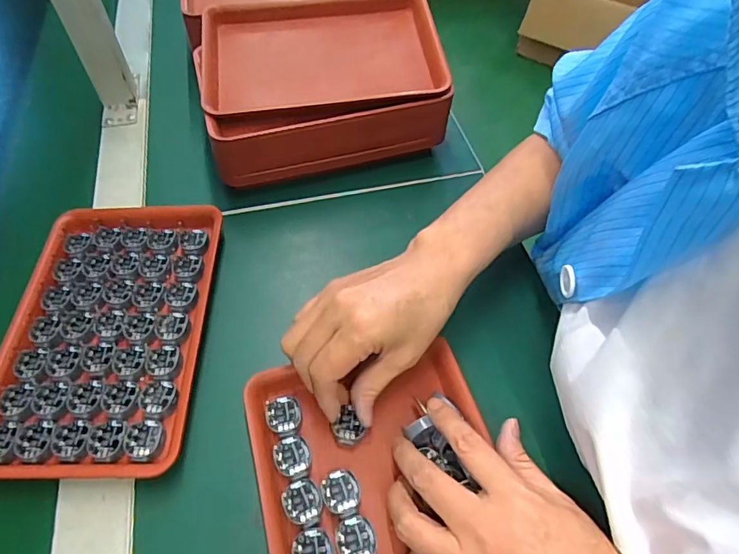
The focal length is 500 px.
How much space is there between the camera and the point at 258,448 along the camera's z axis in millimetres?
345

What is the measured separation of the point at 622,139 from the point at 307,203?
293mm

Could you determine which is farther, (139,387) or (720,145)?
(139,387)

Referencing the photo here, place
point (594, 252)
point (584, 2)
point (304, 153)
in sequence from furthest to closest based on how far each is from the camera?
point (584, 2), point (304, 153), point (594, 252)

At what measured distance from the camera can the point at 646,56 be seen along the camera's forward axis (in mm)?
252

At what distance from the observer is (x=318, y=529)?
0.322 metres

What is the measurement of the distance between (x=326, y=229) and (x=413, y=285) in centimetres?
17.0

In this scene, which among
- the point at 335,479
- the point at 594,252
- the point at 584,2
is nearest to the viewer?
the point at 594,252

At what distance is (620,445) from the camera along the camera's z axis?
27.8 centimetres

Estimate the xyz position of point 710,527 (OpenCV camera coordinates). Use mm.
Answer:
(151, 111, 240)

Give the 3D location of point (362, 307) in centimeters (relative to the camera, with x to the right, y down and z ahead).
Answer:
(-0.6, 1.9, 31.5)

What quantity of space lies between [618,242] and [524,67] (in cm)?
171.4

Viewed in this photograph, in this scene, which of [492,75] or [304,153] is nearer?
[304,153]

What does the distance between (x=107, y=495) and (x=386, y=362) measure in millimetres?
210

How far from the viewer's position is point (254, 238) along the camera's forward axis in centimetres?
46.3

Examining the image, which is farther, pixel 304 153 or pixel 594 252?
pixel 304 153

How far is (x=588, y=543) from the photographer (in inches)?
11.11

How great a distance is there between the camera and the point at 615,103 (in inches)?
10.98

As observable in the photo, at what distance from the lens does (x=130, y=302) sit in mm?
405

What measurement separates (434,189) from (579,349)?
0.255m

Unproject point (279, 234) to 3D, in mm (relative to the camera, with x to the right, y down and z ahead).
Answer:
(-88, -41, 468)

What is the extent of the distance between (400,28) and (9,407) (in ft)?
1.659

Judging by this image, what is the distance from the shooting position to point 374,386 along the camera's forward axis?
34.4 cm
